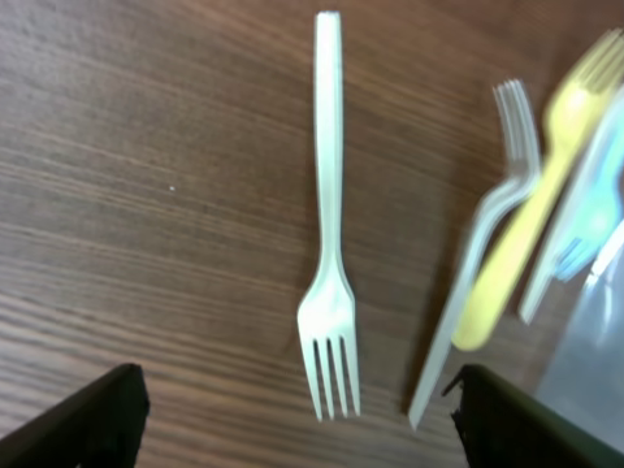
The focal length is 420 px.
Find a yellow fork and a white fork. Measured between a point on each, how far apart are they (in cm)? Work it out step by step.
Yellow fork: at (586, 89), depth: about 19.7 cm
White fork: at (326, 306), depth: about 18.8 cm
Difference across the image: about 15.9 cm
Depth difference = 19.7 - 18.8 = 0.9 cm
Straight-line distance = sqrt(difference across the image^2 + depth difference^2) = sqrt(15.9^2 + 0.9^2) = 15.9 cm
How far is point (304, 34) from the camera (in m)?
0.168
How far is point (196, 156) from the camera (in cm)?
16.8
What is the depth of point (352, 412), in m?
0.207
